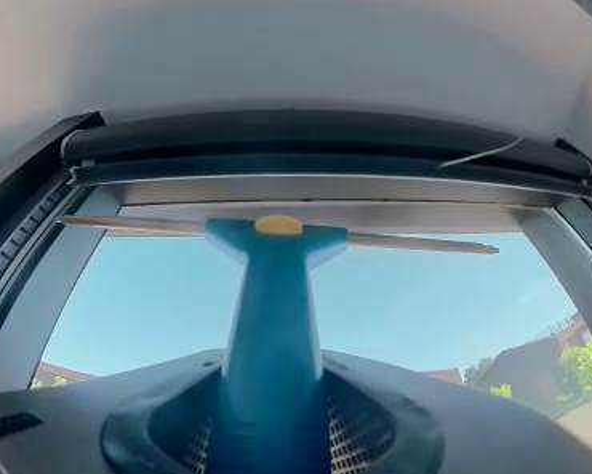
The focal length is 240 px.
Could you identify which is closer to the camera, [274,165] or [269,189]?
[274,165]

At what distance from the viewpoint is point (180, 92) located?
10.25 inches

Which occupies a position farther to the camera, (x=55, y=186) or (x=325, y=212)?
(x=325, y=212)

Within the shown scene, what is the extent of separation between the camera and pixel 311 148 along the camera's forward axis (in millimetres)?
223

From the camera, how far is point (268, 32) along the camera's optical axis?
0.741ft

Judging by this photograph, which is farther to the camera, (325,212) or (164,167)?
(325,212)

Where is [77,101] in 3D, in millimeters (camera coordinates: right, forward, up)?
(-305, 236, 191)

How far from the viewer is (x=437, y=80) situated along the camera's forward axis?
0.274m

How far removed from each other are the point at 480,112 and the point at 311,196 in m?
0.304

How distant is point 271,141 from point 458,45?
292 mm

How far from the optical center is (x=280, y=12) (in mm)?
210

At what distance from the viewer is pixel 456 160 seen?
9.19 inches

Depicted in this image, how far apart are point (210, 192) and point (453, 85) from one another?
36.7 cm

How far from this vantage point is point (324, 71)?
26.3 cm

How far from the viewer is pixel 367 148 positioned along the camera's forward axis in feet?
0.754

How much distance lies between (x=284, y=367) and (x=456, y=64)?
1.310 feet

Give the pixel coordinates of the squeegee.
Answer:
(269,348)

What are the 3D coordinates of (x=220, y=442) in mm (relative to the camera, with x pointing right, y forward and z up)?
(-23, 63, -67)
